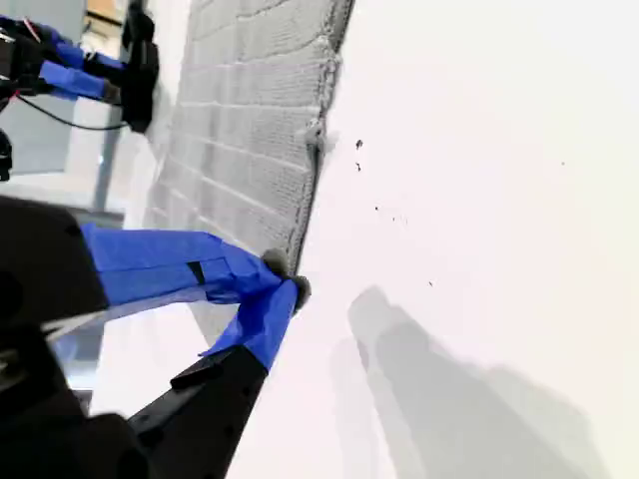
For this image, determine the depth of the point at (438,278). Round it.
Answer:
about 13 cm
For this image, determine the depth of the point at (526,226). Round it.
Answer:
about 11 cm
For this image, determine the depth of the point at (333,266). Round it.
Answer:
about 18 cm
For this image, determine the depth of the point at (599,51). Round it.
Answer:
about 9 cm
